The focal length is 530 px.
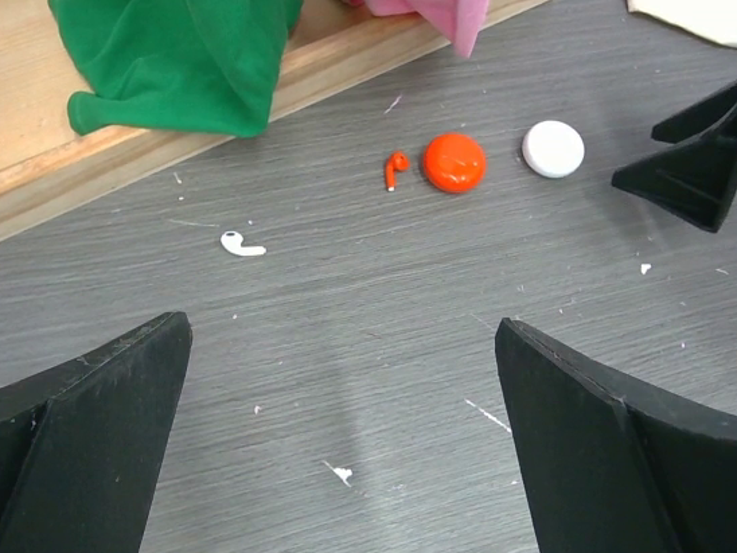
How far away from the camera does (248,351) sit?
35.7 cm

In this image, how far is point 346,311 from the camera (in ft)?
1.23

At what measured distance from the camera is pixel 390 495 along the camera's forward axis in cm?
33.9

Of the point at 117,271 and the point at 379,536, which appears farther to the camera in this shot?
the point at 117,271

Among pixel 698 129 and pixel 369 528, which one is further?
pixel 698 129

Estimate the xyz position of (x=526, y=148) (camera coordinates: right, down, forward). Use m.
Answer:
(0.127, -0.103, 0.426)

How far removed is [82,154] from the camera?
335 millimetres

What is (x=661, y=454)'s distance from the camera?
74 mm

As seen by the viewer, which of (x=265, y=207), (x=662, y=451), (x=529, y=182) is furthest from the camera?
(x=529, y=182)

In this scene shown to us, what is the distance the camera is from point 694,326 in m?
0.41

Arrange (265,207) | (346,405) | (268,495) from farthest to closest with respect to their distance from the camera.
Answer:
1. (265,207)
2. (346,405)
3. (268,495)

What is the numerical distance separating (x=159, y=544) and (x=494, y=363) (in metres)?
0.24

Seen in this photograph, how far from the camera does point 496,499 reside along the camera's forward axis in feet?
1.14

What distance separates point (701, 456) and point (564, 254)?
36.6 cm

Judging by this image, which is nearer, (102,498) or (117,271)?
(102,498)

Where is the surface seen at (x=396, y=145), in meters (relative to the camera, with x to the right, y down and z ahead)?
(0.022, -0.106, 0.426)

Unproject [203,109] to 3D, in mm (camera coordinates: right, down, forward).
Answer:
(-111, -112, 346)

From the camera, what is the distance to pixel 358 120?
0.43m

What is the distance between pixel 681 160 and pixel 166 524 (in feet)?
1.32

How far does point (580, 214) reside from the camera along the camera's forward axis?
0.43 meters

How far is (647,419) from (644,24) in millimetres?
550

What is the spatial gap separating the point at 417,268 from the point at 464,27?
16.9 centimetres

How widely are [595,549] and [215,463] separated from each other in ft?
0.93
